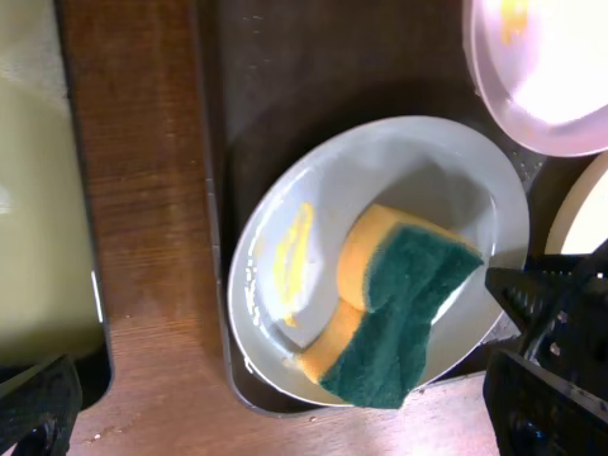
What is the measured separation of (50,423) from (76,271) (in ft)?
0.464

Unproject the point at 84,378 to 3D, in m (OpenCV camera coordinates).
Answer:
(-0.121, 0.082, 0.219)

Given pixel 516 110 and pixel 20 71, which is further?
pixel 516 110

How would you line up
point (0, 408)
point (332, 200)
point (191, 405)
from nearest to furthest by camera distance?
point (0, 408)
point (332, 200)
point (191, 405)

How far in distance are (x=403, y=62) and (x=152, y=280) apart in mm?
178

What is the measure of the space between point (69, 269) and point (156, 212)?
0.053 m

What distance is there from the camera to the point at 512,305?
0.253m

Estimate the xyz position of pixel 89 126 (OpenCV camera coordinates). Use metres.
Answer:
(-0.099, -0.047, 0.184)

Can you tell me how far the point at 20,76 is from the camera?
168 millimetres

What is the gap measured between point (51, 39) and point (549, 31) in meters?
0.250

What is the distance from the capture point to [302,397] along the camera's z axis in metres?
0.255

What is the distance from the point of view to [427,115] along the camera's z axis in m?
0.234

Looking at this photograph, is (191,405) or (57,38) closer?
(57,38)

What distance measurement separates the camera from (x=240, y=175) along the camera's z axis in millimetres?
214

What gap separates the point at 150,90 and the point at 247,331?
14.0cm

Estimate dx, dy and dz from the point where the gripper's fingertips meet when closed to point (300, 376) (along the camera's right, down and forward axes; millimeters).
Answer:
(3, 60, 164)

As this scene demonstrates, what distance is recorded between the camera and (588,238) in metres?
0.308

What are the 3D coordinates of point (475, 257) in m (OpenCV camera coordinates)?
(0.096, 0.017, 0.234)

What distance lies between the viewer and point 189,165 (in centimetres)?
20.5

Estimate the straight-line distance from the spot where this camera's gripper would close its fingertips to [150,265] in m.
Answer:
0.146

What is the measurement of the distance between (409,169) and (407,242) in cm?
4.8

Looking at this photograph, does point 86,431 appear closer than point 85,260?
No

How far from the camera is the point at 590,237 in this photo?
309 millimetres

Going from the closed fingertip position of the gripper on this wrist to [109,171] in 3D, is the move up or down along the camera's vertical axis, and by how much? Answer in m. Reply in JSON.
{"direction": "up", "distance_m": 0.061}

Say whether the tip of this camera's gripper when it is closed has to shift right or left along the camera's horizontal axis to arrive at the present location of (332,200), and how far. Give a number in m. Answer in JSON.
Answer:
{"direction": "right", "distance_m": 0.021}

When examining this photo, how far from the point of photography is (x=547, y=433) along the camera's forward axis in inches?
3.08

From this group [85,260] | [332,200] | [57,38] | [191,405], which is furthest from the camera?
[191,405]
